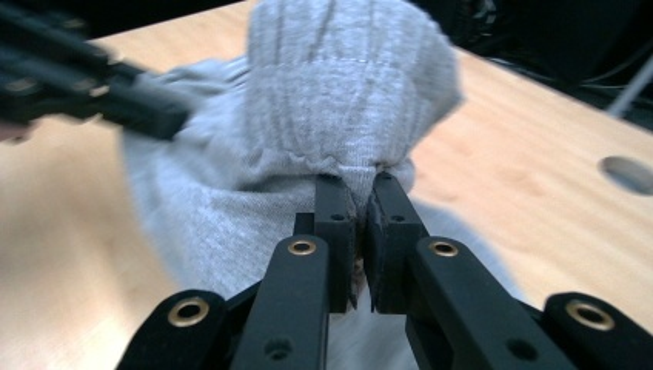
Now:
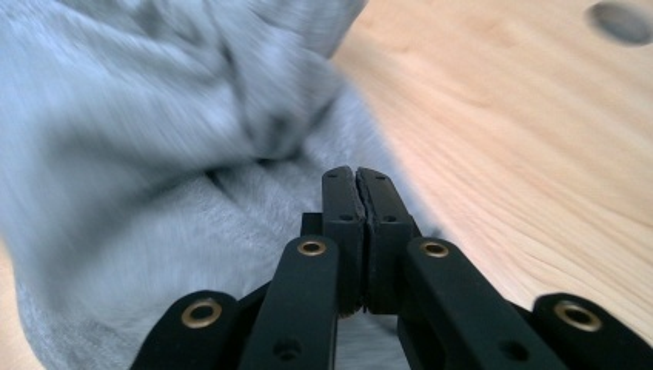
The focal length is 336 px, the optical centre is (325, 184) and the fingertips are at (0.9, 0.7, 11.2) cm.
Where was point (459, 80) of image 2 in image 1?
[502, 227]
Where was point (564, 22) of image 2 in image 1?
[582, 173]
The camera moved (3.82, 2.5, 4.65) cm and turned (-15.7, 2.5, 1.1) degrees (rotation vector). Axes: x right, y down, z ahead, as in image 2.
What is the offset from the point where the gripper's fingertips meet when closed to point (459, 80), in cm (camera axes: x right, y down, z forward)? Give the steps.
Match in image 1: (502, 227)
Lens distortion: small
Corrected for the turn = (502, 227) rotated by (15.7, -2.5, -1.1) degrees = (484, 131)
Shift in y = 131 - 80 = 51 px
Pixels from centre = 131 - 184 = -53 px
Depth = (focal length * move down - pixels from centre * move ahead) / shift = (336 * 2.5 - (-53) * 4.65) / 51 = (840 - (-246.45)) / 51 = 1086.45 / 51 = 21.3 cm
Right of the camera = (x - centre x) * depth / focal length = (459 - 325) * 21.3 / 336 = 8.5 cm
Down from the camera = (y - centre y) * depth / focal length = (80 - 184) * 21.3 / 336 = -6.6 cm
Offset = (right, down, depth) - fingertips = (8.5, -6.6, 21.3) - (0.9, 0.7, 11.2) = (7.6, -7.3, 10.1) cm
Between the fingers? no
